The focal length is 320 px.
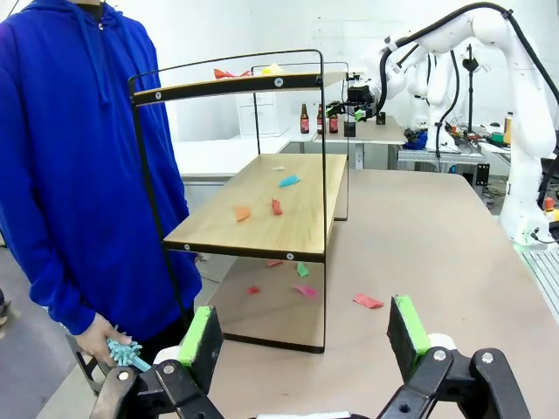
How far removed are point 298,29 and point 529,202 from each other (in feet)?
9.858

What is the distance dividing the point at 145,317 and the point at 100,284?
0.422 ft

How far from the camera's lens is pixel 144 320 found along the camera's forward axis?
24.51 inches

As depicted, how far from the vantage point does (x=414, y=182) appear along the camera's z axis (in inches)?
37.48

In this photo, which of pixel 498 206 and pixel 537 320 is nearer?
pixel 537 320

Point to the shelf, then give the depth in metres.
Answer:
(228, 86), 0.274 metres

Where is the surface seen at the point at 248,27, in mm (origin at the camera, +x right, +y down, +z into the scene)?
(-359, -2002, 2974)

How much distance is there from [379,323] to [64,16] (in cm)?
74.4

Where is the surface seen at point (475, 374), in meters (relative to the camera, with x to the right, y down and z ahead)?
(0.060, 0.050, 0.077)

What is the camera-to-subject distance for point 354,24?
9.406 feet

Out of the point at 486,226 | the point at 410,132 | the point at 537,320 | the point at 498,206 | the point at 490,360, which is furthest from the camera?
the point at 498,206

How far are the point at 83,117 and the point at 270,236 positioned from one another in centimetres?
39.3

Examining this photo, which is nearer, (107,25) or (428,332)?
(428,332)

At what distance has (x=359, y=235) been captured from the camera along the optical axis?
0.678m

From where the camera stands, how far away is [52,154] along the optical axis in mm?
431

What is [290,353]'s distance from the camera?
0.400m

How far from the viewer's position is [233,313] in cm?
48.1

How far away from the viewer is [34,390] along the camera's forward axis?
3.298 ft
